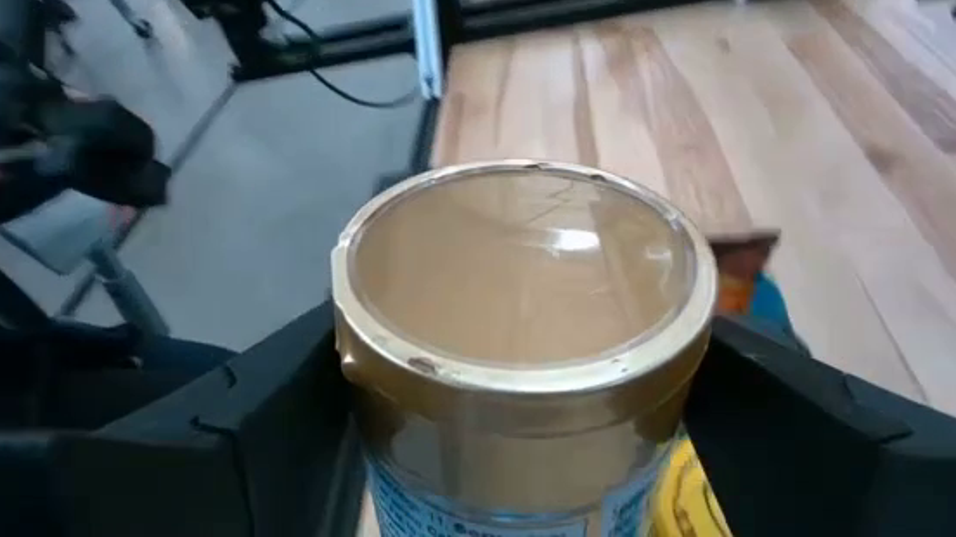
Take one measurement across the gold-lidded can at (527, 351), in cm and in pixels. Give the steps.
Actual size ≈ 5.1 cm
Edges: (342, 360), (707, 343)
Apparent size = √((707 − 342)² + (360 − 343)²) = 365 px
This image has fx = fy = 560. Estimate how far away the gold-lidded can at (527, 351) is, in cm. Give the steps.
Distance from the camera = focal length × actual size ÷ apparent size = 560 × 5.1 ÷ 365 = 7.8 cm
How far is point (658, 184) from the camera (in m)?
0.412
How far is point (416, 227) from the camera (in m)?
0.097
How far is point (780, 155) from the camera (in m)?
0.407
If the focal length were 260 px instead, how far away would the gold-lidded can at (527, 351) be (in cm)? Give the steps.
Distance from the camera = focal length × actual size ÷ apparent size = 260 × 5.1 ÷ 365 = 3.6 cm
